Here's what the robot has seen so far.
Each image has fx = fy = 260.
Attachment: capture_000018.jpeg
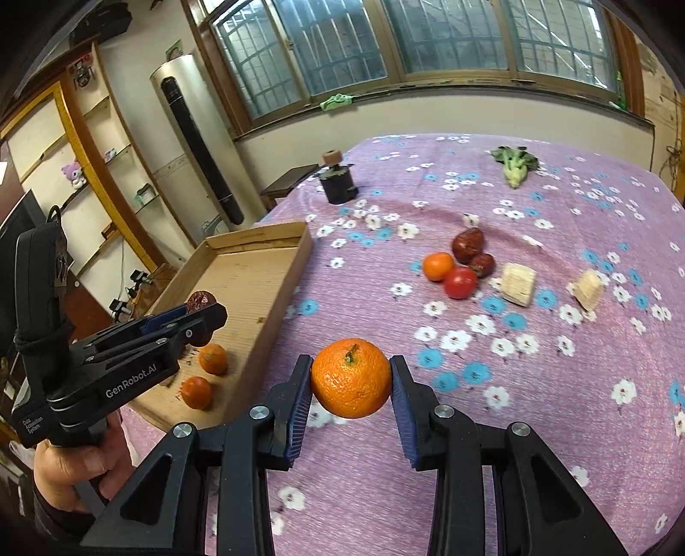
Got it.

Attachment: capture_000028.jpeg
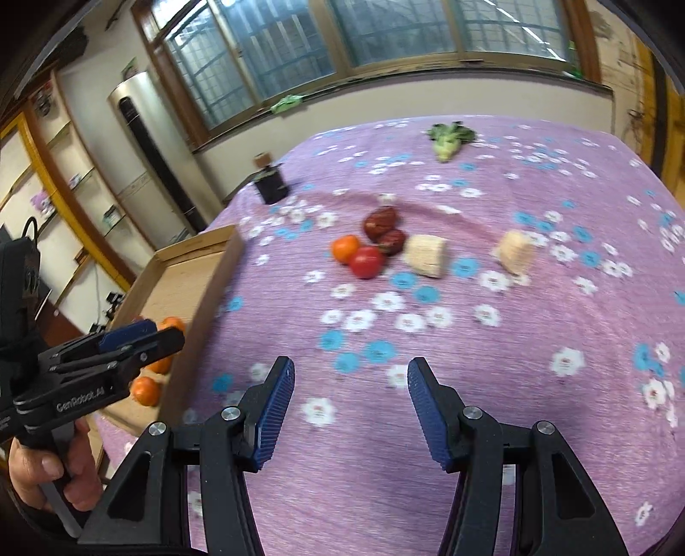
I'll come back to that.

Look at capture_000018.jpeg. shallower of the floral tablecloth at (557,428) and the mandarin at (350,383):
the mandarin
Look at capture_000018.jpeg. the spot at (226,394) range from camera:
23.2 cm
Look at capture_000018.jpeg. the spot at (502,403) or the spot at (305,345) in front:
the spot at (502,403)
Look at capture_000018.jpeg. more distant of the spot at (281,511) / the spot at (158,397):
the spot at (158,397)
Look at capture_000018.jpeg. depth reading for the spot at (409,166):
49.1 cm
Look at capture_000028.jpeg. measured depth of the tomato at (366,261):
23.5 cm
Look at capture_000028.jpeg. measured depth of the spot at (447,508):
10.8 cm
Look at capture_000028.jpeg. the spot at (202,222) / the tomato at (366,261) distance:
197.4 cm
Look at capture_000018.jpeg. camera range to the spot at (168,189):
158.4 cm
